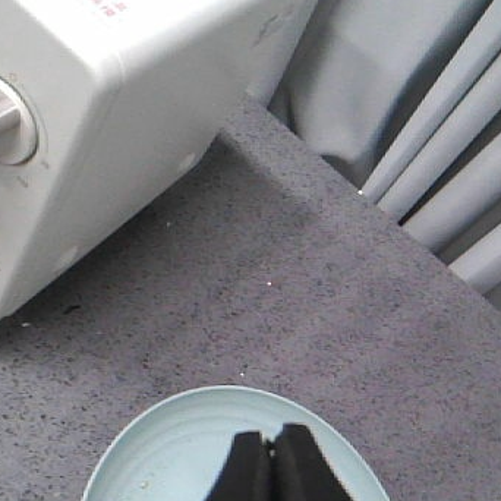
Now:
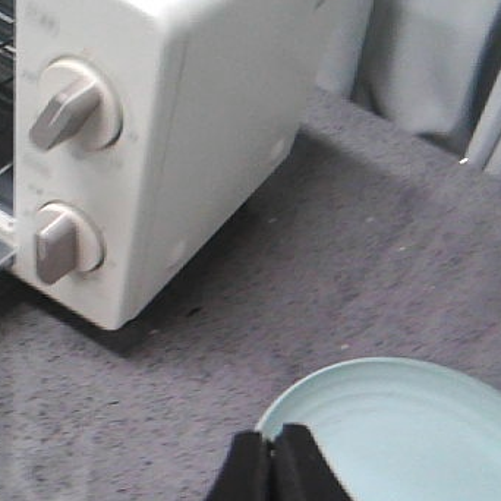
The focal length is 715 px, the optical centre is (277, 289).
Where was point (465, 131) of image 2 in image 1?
[368, 163]
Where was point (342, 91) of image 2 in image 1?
[263, 98]
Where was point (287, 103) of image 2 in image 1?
[205, 123]
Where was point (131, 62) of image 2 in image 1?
[57, 101]
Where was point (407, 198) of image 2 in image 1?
[302, 222]
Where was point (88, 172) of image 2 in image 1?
out of view
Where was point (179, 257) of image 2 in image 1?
[67, 260]
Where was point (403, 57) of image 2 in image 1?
[325, 78]
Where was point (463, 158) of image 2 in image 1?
[360, 191]
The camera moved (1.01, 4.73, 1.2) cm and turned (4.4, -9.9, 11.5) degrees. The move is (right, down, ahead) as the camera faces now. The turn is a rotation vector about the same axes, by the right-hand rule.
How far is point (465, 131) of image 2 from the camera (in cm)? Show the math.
Same point in image 1: (368, 163)
Lens distortion: small
Corrected for the turn = (368, 163) rotated by (-4.4, 9.9, -11.5) degrees = (472, 187)
Parallax in y = 187 - 131 = 56 px
Pixels from centre = 187 - 289 = -102 px
Depth = (focal length × move down - pixels from centre × move ahead) / parallax = (715 × 4.73 - (-102) × 1.2) / 56 = (3381.95 - (-122.4)) / 56 = 3504.35 / 56 = 62.6 cm
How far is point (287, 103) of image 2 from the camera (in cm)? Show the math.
Same point in image 1: (205, 123)
Lens distortion: small
Corrected for the turn = (205, 123) rotated by (-4.4, 9.9, -11.5) degrees = (303, 186)
Parallax in y = 186 - 103 = 83 px
Pixels from centre = 186 - 289 = -103 px
Depth = (focal length × move down - pixels from centre × move ahead) / parallax = (715 × 4.73 - (-103) × 1.2) / 83 = (3381.95 - (-123.6)) / 83 = 3505.55 / 83 = 42.2 cm
